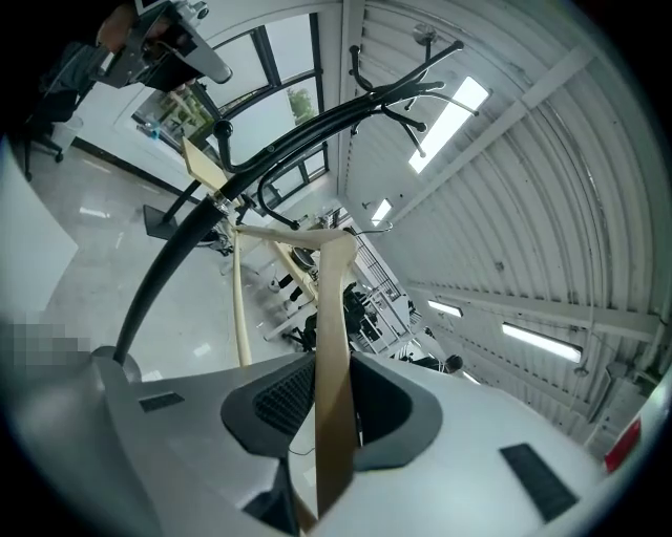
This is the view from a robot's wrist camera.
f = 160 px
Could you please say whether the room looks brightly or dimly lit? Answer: Brightly lit
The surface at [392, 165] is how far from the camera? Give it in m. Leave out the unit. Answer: 2.22
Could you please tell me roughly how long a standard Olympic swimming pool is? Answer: A standard Olympic swimming pool is 50 metres long.
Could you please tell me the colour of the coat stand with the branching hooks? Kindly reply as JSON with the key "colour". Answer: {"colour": "black"}
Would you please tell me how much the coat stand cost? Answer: I'm sorry, but the photo can't show what the coat stand cost.
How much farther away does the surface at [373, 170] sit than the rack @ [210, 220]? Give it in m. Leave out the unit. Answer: 2.51
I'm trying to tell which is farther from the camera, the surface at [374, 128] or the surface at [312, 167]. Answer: surface at [312, 167]
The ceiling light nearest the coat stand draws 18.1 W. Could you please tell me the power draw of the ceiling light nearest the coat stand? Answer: 18.1 W
